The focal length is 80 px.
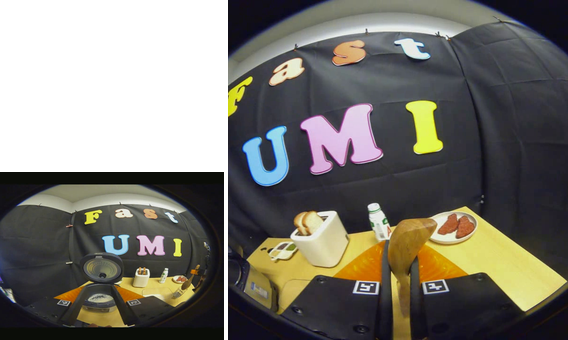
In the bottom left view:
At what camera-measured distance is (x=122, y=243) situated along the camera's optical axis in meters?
0.883

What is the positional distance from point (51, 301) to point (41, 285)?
0.971 metres

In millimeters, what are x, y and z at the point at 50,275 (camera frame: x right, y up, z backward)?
(-774, -300, -690)

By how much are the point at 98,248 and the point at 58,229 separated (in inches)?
26.76

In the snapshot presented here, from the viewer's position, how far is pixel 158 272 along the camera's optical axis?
826 mm

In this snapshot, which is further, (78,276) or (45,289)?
(78,276)

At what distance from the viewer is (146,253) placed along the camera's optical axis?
2.769ft

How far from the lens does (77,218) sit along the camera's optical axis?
0.965 m

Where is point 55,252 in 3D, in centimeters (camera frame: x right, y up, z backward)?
(-74.4, 5.2, -78.5)

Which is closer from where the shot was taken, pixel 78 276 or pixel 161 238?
pixel 161 238

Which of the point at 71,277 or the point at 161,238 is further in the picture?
the point at 71,277

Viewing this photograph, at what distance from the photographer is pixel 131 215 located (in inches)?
31.51

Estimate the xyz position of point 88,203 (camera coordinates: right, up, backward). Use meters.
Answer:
(-0.332, 1.005, -0.918)

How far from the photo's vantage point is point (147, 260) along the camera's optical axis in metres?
0.852

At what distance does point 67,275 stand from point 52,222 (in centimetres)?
94.2

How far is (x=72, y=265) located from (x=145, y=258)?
1059 millimetres

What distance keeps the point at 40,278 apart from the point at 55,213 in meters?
1.054

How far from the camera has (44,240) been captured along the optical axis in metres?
0.611

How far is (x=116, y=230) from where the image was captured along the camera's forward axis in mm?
874

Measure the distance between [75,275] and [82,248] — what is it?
521mm

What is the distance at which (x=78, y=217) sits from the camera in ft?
3.144
